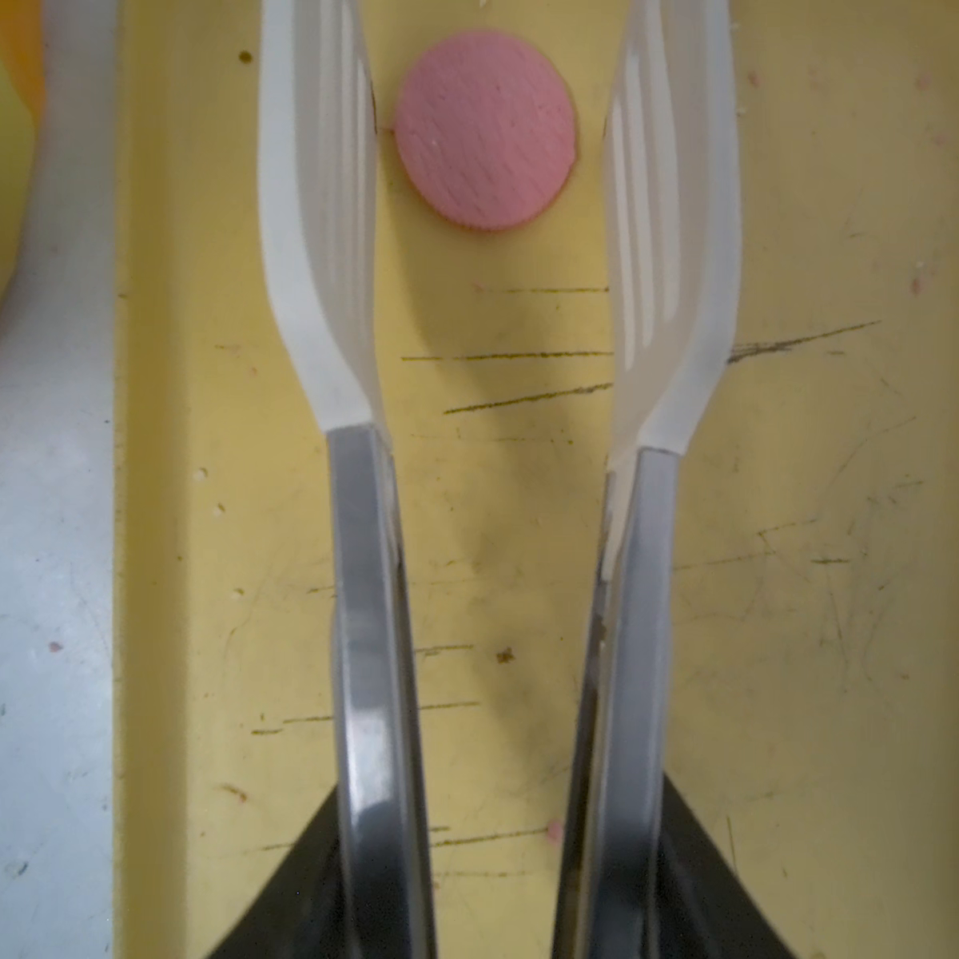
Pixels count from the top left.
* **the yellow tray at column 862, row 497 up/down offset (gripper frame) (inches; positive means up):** 0.8
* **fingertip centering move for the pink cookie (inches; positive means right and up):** [-0.2, 4.1]
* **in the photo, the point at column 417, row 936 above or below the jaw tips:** below
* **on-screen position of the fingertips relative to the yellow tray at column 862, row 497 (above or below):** below
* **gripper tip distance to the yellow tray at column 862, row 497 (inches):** 4.5
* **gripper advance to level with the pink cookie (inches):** 3.5
